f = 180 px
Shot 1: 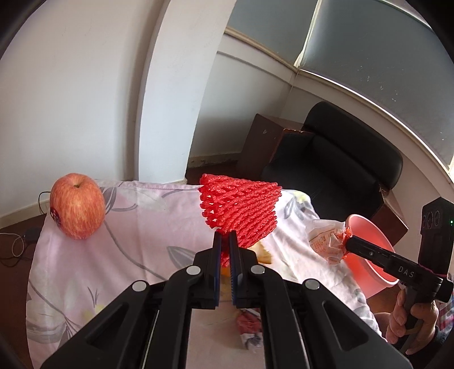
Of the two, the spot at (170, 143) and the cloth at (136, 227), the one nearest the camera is the cloth at (136, 227).
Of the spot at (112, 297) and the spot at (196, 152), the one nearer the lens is the spot at (112, 297).
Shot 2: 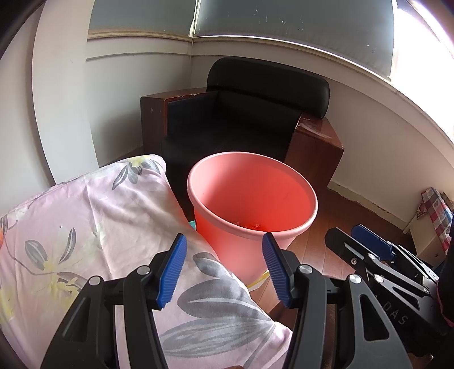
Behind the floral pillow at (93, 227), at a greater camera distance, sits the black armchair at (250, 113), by 74.6 cm.
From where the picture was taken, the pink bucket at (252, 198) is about 41.2 cm away.
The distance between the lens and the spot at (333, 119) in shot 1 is 96.6 cm.
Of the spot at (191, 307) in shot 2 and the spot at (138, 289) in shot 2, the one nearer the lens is the spot at (138, 289) in shot 2.
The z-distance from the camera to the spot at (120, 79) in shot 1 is 49.9 cm.
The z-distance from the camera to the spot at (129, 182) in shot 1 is 25.0 cm.
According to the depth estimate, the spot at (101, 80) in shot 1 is 44.7 cm from the camera.
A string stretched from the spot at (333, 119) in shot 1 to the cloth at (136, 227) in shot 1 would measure 127.5 cm.
